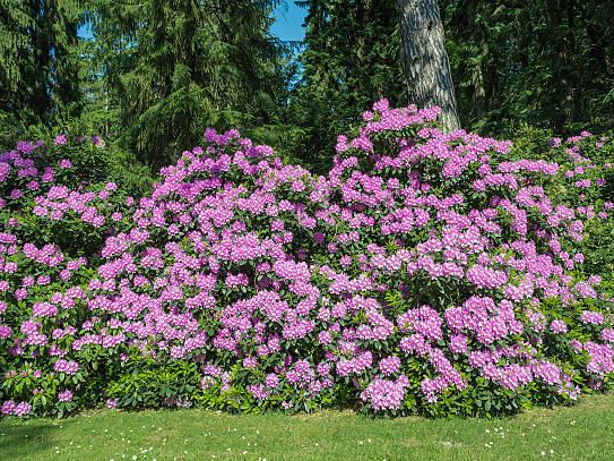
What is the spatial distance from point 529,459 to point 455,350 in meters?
0.98

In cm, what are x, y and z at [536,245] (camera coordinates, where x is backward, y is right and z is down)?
(-457, 255, 16)

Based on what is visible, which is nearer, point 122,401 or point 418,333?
point 418,333

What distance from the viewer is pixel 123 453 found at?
3.02 metres

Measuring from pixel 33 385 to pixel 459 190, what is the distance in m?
4.86

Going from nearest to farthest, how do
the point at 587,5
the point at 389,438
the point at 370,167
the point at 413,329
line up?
the point at 389,438 → the point at 413,329 → the point at 370,167 → the point at 587,5

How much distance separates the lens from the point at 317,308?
4.00 m

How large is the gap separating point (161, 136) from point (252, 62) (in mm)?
2731

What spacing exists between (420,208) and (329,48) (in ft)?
34.7

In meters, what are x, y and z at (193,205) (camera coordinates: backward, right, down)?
(-5.03, -1.34, -0.29)

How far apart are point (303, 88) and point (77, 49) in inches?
280

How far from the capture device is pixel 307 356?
4.01 metres

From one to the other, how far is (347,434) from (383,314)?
113 centimetres

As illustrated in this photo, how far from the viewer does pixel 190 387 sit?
4.17 m

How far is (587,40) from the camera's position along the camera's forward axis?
35.8ft

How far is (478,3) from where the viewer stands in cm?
1360

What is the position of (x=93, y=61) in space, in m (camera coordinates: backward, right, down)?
(-12.54, -6.24, -4.93)

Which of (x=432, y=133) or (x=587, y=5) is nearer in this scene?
(x=432, y=133)

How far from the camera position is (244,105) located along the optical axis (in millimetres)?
9079

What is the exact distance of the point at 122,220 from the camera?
5.09 meters

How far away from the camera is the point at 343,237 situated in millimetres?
4473

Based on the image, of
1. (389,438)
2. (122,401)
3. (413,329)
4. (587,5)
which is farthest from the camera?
(587,5)

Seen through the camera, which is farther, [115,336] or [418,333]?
[115,336]
